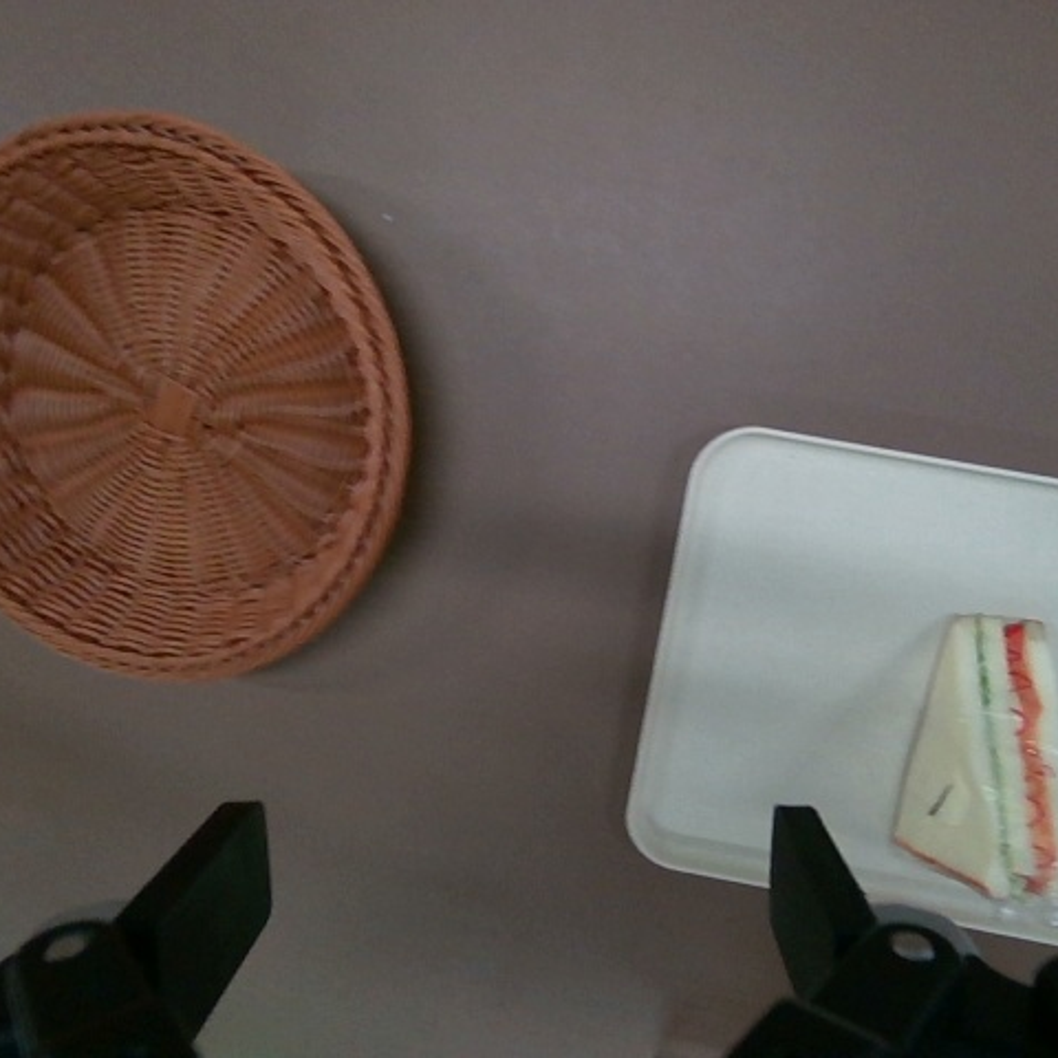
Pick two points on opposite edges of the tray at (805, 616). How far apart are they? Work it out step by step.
Physical span ≈ 26.5 cm
Edge pixels: (950, 917), (1025, 476)
Span in pixels = √((1025 − 950)² + (917 − 476)²) = 447 px
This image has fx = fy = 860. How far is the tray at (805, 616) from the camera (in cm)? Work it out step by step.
Distance from the camera = focal length × physical span ÷ span in pixels = 860 × 26.5 ÷ 447 = 51.0 cm
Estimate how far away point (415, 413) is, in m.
0.483
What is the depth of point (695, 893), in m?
0.524
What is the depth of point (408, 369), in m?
0.479
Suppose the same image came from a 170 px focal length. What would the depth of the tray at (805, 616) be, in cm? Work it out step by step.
Distance from the camera = focal length × physical span ÷ span in pixels = 170 × 26.5 ÷ 447 = 10.1 cm
